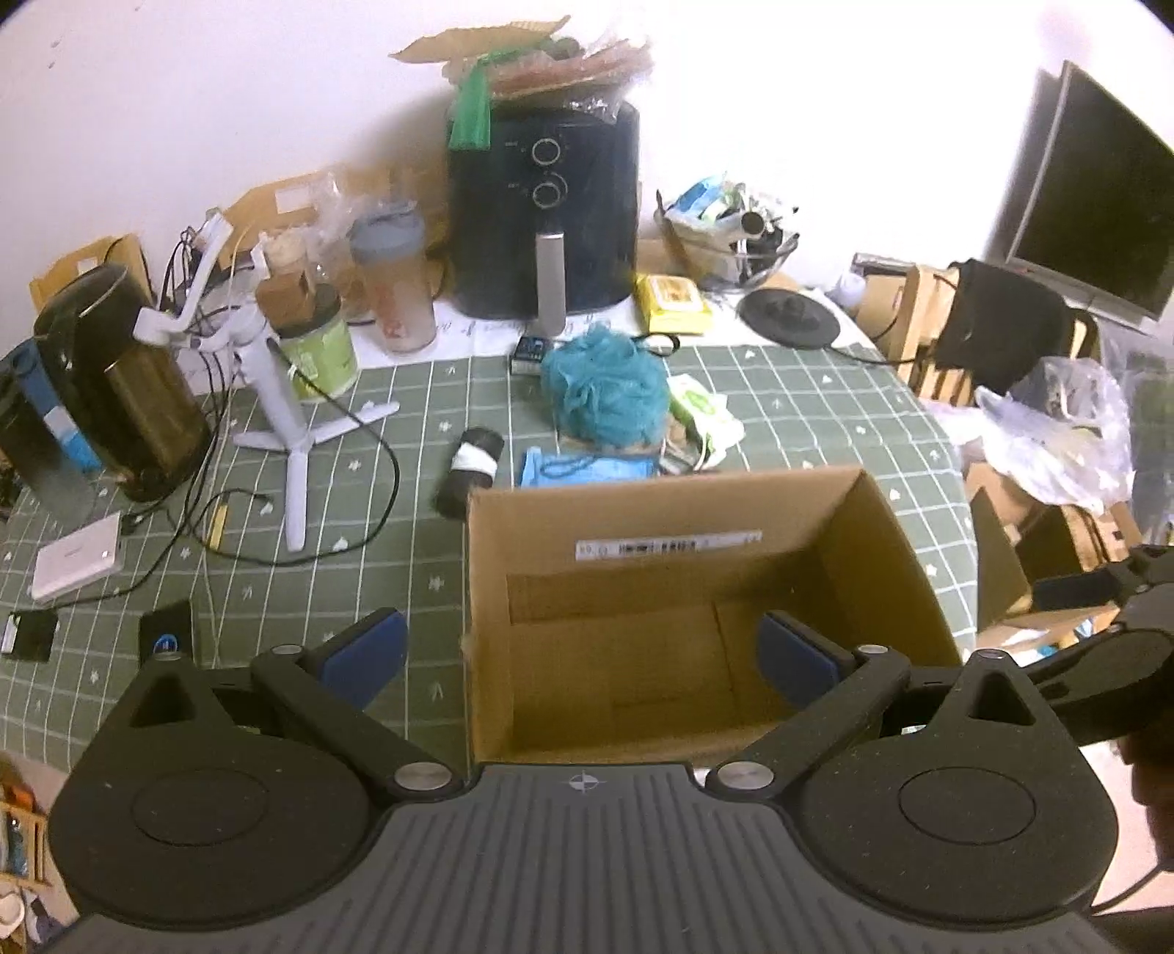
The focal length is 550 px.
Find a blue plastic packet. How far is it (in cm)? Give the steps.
Pixel: (544, 468)
Edges: (523, 467), (656, 467)
Span in the image = 656 − 523 = 133 px
True span ≈ 13.0 cm
Depth = focal length × true span ÷ span in the image = 550 × 13.0 ÷ 133 = 53.8 cm
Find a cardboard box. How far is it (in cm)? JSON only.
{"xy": [621, 604], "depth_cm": 42.3}
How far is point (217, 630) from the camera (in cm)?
41.3
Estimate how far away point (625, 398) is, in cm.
49.5
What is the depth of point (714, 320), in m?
0.73
